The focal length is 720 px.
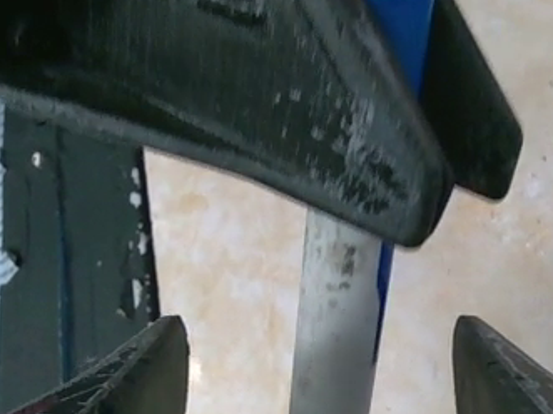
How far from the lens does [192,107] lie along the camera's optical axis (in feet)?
0.348

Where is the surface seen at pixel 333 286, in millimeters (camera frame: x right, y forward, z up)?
(9, 112, -12)

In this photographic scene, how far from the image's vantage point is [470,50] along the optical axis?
105 mm

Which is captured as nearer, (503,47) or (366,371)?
(366,371)

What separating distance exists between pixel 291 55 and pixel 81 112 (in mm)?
38

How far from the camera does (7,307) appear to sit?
456 mm

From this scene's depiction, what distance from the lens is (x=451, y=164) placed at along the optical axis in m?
0.112

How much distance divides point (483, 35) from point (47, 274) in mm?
286

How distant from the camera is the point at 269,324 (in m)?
0.345

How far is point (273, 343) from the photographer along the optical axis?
1.116ft

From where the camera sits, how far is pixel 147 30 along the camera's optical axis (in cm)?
10.6

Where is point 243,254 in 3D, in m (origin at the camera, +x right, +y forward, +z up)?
(-0.016, 0.373, -0.025)

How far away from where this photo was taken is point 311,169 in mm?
97

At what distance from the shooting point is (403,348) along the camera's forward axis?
300 mm

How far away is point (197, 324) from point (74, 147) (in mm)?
176

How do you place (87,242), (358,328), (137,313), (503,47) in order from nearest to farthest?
(358,328) → (503,47) → (137,313) → (87,242)

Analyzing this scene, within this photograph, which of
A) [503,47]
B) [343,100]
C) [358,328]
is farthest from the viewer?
[503,47]

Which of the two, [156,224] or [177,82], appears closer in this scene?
[177,82]

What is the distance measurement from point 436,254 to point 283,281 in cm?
8.0

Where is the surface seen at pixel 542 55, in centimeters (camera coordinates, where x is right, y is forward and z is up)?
(11.9, 31.7, 6.8)

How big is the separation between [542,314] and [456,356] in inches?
5.97

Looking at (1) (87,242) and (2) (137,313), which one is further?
(1) (87,242)

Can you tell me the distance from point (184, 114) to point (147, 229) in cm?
31.9
